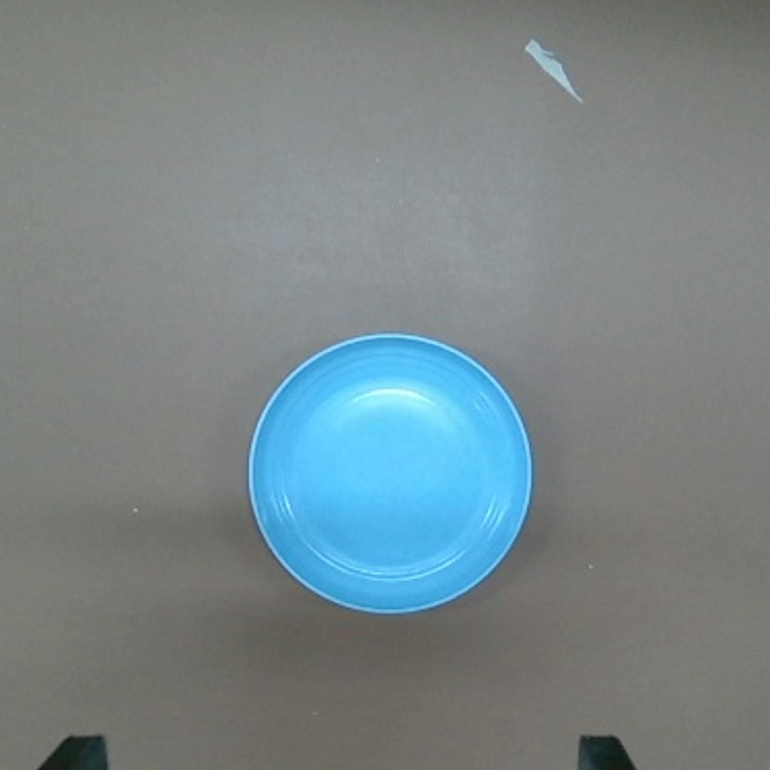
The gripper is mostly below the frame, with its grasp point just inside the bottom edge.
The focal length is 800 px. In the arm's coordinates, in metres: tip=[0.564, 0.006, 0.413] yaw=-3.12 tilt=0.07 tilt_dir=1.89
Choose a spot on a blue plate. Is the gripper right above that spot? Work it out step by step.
Blue plate: at (392, 451)
Going straight down, the gripper lands at: (370, 451)
Offset right in the picture ≈ 0.015 m
Offset up in the picture ≈ -0.001 m
Picture right, in the arm's axes = (cos(yaw), sin(yaw)) = (cos(-3.12), sin(-3.12)) = (-1.000, -0.022)
Picture up, in the arm's axes = (-sin(yaw), cos(yaw)) = (0.022, -1.000)
Move = offset right * picture right + offset up * picture up = 0.015 * (-1.000, -0.022) + (-0.001) * (0.022, -1.000) = (-0.015, 0.001) m
Target = tip + move = (0.564, 0.006) + (-0.015, 0.001) = (0.549, 0.007) m
Distance to move = sqrt((-0.015)^2 + 0.001^2) = 0.015 m
Lined up (within 0.02 m)? 0.015 < 0.02, so yes
